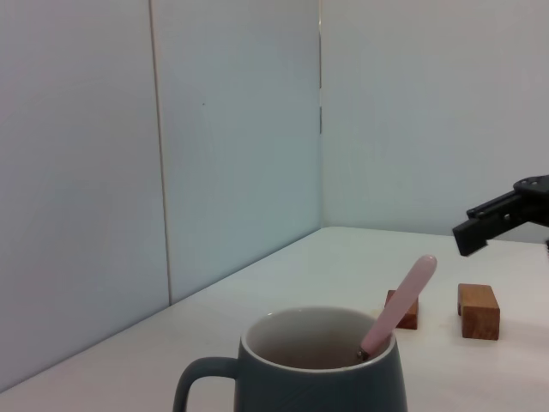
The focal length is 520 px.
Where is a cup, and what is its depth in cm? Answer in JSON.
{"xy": [320, 379], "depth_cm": 23.1}
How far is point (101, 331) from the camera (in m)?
0.474
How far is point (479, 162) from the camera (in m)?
0.763
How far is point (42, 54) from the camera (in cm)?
40.4
